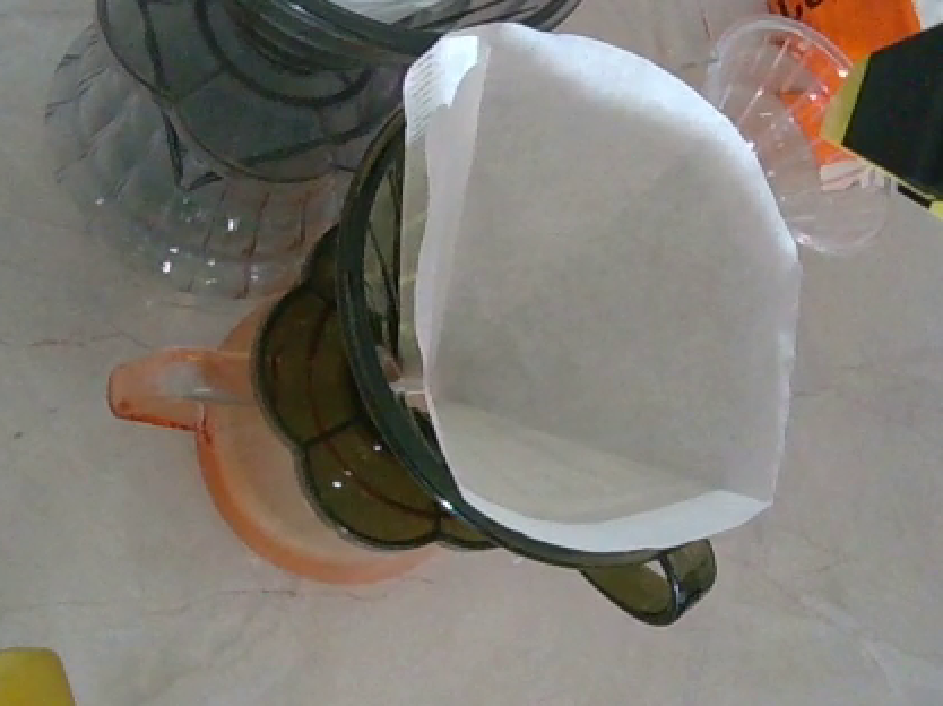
- Compared with the white paper coffee filter located at (613, 302), does the orange cup located at (252, 494) have more room between it and the photo's bottom edge?
- No
- If you cut out the dark smoky dripper located at (331, 415) and the white paper coffee filter located at (613, 302) and pasted them in a row reversing their left-to-right order, which would be leftmost, the dark smoky dripper located at (331, 415) or the white paper coffee filter located at (613, 302)?
- The white paper coffee filter
- If the gripper slid straight sideways into the orange cup located at (252, 494), which side of the orange cup located at (252, 494), as the camera sees it, would not take the hit, right or left?
- Left
- Suppose the photo fades out column by column, beginning on the right. Is the white paper coffee filter located at (613, 302) gone before the middle of the picture?
- Yes
- From the camera's view, which way should the gripper move to get away from the dark smoky dripper located at (331, 415): right or left?
- Right
- If the left half of the photo were blacked out, could you still see the orange cup located at (252, 494)?
- No
